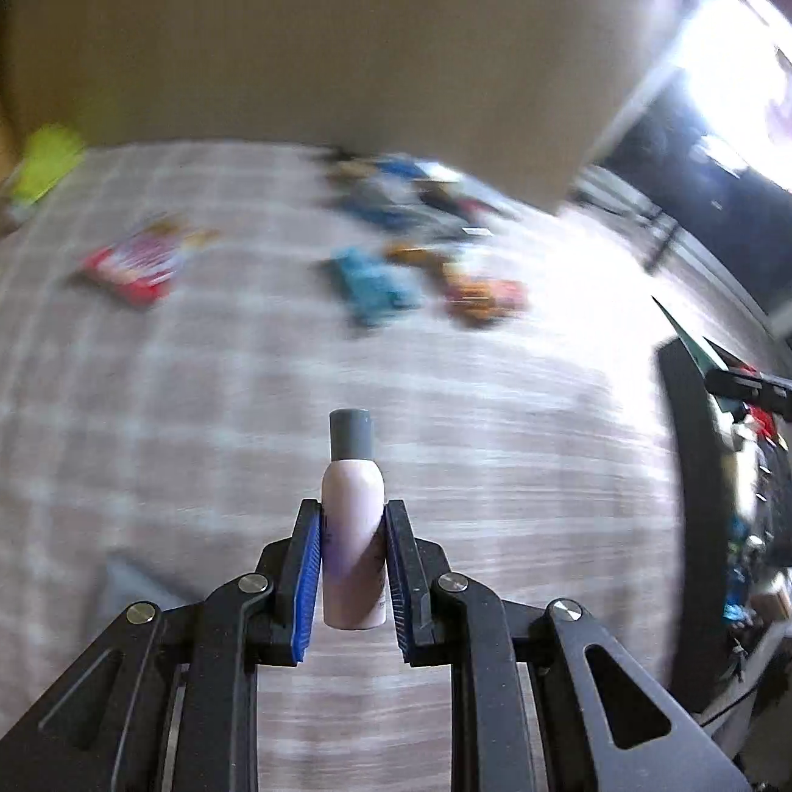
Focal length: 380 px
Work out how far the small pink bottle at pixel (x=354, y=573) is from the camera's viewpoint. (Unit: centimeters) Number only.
10.1

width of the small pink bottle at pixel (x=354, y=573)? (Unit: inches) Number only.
0.7

